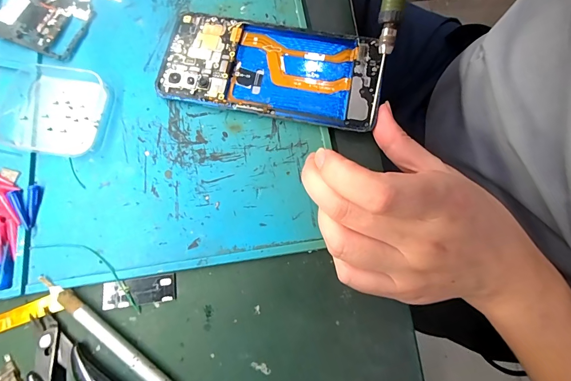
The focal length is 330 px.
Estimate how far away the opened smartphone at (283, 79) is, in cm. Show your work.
Opposite edges: (164, 58), (380, 89)
True size across the line of sight ≈ 16.2 cm
Size in the image = √((380 - 164)² + (89 - 58)²) = 218 px
Distance = focal length · true size / size in the image = 330 · 16.2 / 218 = 24.5 cm
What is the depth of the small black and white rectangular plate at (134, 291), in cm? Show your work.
Opposite edges: (101, 298), (176, 287)
True size across the line of sight ≈ 4.7 cm
Size in the image = √((176 - 101)² + (298 - 287)²) = 76 px
Distance = focal length · true size / size in the image = 330 · 4.7 / 76 = 20.4 cm
